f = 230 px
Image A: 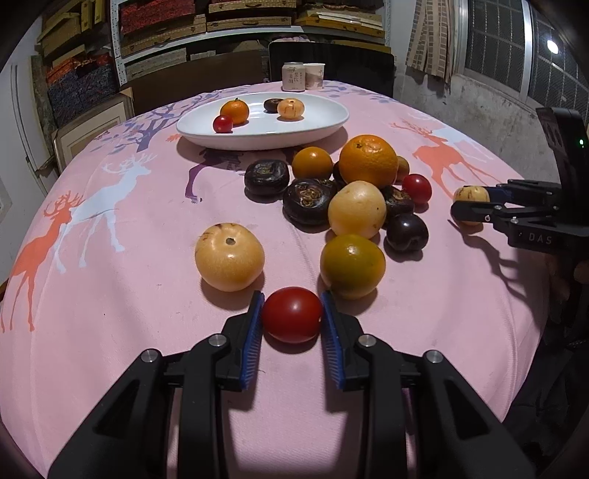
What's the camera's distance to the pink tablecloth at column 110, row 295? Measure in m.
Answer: Depth: 0.121m.
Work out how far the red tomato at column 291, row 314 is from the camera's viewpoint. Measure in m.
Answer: 0.099m or so.
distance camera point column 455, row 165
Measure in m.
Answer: About 0.260m.
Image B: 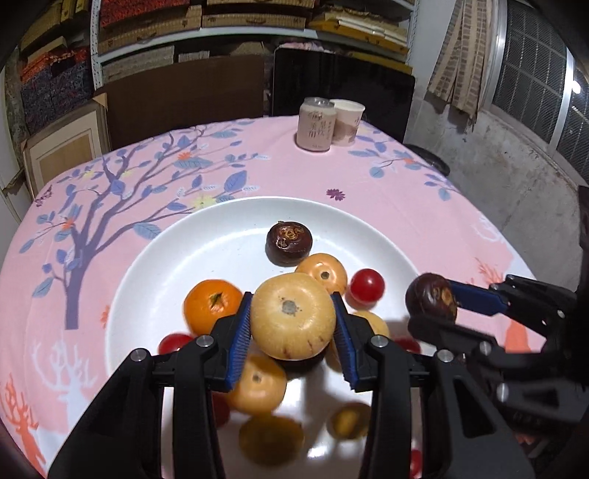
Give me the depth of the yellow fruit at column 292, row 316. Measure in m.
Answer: 0.091m from the camera.
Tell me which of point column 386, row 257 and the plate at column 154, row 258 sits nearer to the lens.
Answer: The nearer one is the plate at column 154, row 258.
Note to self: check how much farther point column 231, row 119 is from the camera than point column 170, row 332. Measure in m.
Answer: Point column 231, row 119 sits 0.882m further back.
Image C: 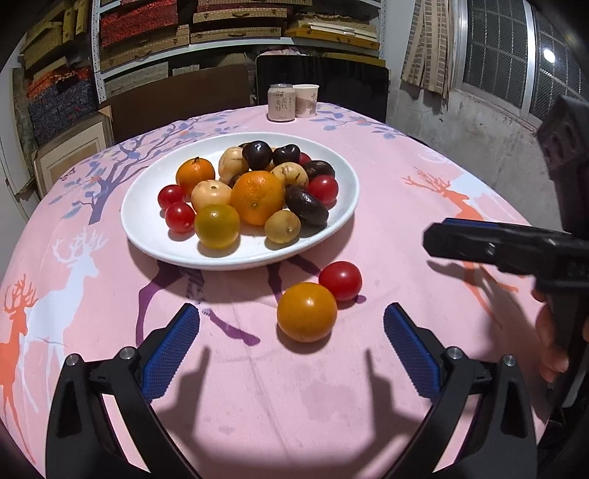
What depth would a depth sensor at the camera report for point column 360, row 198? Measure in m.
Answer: I'd estimate 0.257m.
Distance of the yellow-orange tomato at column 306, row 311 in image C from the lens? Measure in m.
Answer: 0.121m, roughly.
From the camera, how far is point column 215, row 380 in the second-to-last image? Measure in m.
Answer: Looks like 0.062m.
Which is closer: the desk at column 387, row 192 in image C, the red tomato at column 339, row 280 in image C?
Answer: Closer: the red tomato
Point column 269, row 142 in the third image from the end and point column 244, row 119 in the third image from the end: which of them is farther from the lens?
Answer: Point column 244, row 119 in the third image from the end, I'd say.
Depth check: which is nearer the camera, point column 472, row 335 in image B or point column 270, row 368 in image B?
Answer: It's point column 472, row 335 in image B.
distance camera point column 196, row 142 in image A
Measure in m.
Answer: I'd estimate 0.240m.
